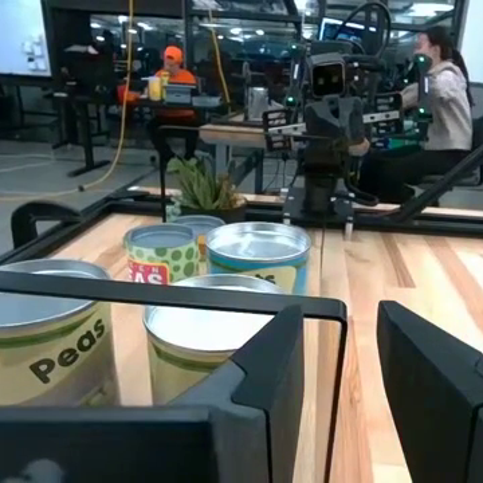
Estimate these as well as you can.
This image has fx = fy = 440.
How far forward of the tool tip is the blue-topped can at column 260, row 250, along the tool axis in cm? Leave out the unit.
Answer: 15.8
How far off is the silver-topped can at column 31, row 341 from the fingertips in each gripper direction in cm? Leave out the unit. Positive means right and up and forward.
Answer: [-11.9, -4.1, 5.4]
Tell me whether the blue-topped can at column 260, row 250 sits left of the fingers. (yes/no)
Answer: yes
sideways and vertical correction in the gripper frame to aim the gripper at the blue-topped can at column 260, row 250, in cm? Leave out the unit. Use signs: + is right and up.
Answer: [-3.5, -4.0]
